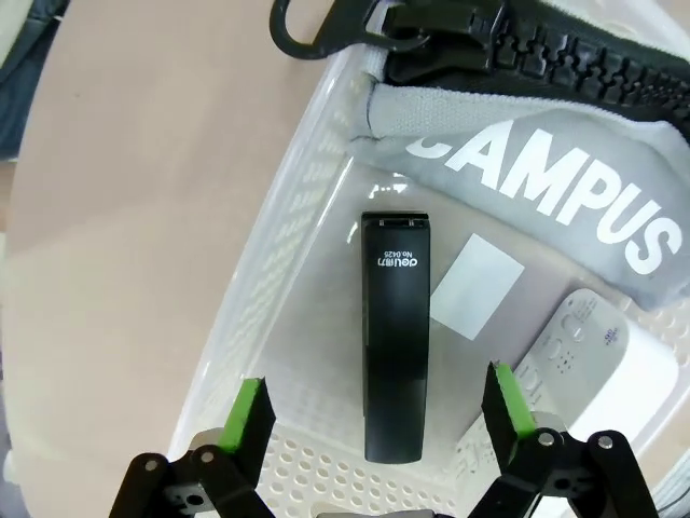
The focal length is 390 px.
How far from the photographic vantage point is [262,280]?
0.147m

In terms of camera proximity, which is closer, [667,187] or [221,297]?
[667,187]

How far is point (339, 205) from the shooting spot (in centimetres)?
19.5

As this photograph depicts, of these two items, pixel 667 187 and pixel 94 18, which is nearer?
pixel 667 187

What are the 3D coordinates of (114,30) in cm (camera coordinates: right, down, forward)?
(-14.1, -14.3, 17.9)

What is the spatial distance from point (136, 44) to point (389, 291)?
0.201 m

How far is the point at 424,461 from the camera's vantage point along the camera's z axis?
235mm

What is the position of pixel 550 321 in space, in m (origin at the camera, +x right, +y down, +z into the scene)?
(0.116, 0.032, 0.199)

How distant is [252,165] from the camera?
0.196 m

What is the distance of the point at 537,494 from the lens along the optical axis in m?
0.069

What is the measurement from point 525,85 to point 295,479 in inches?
8.52

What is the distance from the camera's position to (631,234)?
0.157 m

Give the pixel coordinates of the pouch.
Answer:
(539, 182)

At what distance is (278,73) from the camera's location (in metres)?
0.182

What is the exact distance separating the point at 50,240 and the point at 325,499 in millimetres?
248

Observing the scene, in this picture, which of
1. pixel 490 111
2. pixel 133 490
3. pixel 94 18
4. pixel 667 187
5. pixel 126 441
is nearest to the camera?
pixel 133 490

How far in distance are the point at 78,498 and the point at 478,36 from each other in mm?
504

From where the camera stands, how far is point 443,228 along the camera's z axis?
0.636ft
